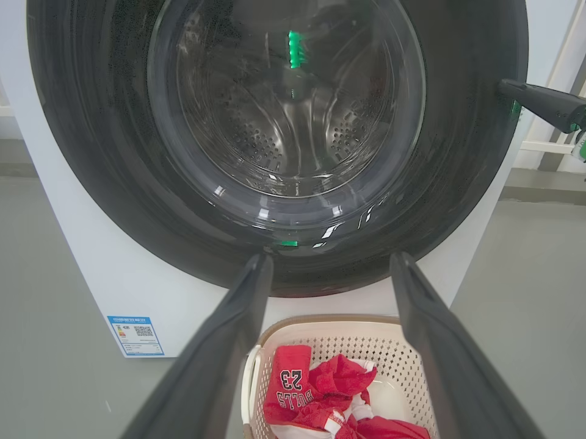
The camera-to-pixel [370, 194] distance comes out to 15 inches.
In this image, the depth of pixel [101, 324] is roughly 26 inches.
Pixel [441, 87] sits 11 inches from the camera.
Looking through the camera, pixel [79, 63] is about 11 inches away.
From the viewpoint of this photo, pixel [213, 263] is 16 inches away.
